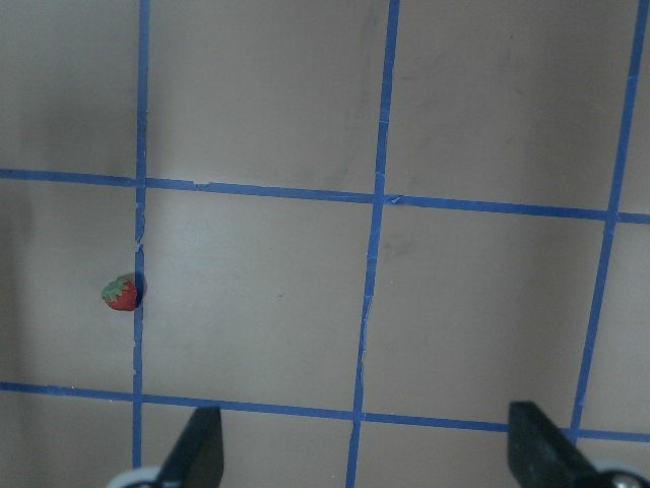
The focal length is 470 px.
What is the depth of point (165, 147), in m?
0.477
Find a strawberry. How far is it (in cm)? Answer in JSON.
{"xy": [118, 294], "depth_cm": 47.4}
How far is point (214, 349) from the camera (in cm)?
51.0
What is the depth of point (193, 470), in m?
0.116
